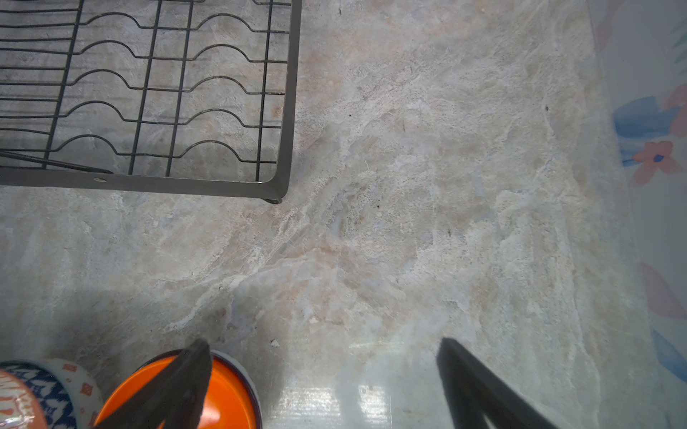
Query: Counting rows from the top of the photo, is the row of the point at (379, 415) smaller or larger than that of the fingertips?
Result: Larger
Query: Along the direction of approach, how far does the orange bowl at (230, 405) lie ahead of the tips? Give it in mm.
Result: 38mm
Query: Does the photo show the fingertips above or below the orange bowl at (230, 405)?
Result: Above
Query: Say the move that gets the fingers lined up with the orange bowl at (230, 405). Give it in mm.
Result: Left: 69mm; down: 112mm
